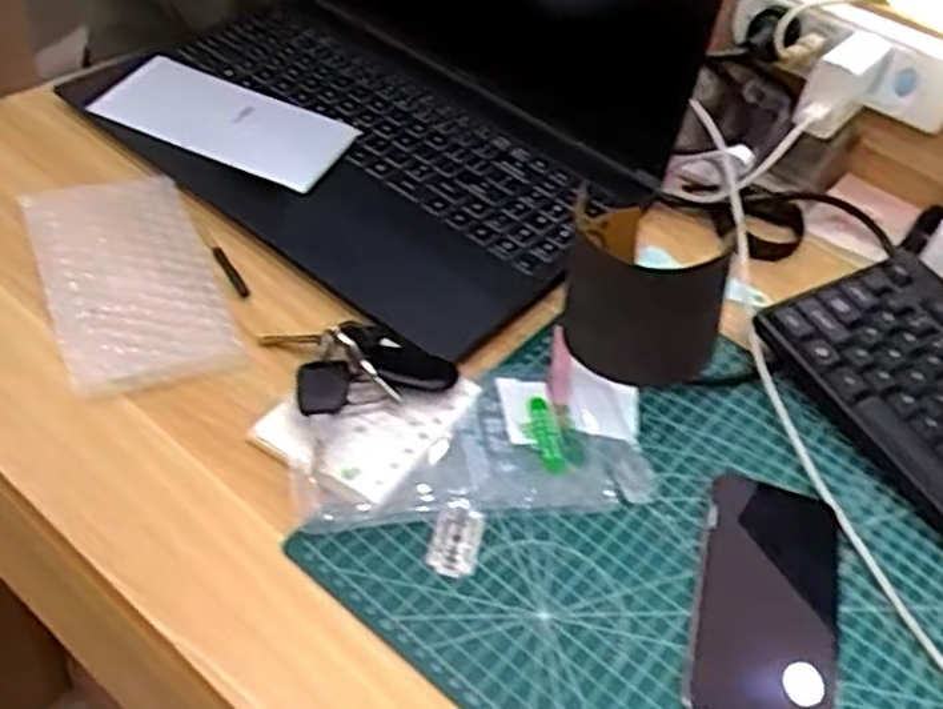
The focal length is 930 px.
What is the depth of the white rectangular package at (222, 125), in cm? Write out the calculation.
Opposite edges: (119, 81), (336, 162)
Physical size ~ 16.1 cm
Size in the image = sqrt((336 - 119)**2 + (162 - 81)**2) = 232 px
Depth = focal length * physical size / size in the image = 930 * 16.1 / 232 = 64.5 cm
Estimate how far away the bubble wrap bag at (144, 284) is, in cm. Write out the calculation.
Opposite edges: (100, 183), (155, 384)
Physical size ~ 12.2 cm
Size in the image = sqrt((155 - 100)**2 + (384 - 183)**2) = 208 px
Depth = focal length * physical size / size in the image = 930 * 12.2 / 208 = 54.5 cm
